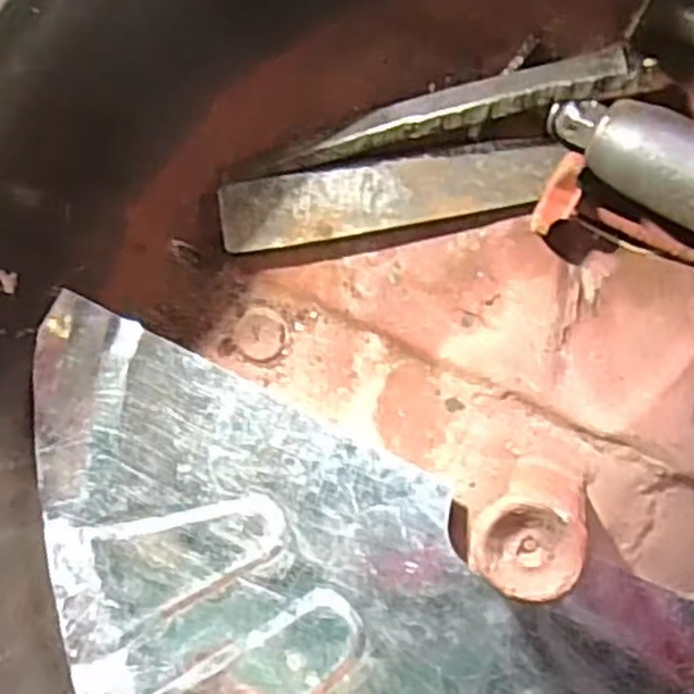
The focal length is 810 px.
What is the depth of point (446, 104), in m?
0.43
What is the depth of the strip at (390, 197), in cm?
46.2
